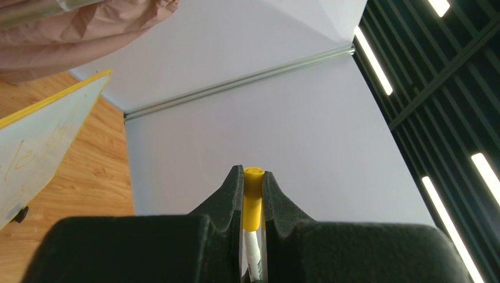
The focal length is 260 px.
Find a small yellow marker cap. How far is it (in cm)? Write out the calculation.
Location: (254, 173)
Edge pixels: (252, 230), (254, 167)
Size in the image = sqrt((254 - 252)^2 + (230 - 167)^2) = 63 px
Actual size ≈ 3.4 cm
Distance from the camera = focal length * actual size / size in the image = 260 * 3.4 / 63 = 14.0 cm
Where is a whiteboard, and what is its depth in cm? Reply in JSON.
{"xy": [39, 131], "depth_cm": 28.8}
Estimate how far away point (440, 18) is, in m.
2.252
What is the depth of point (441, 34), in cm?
232.3
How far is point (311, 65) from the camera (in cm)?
101.1
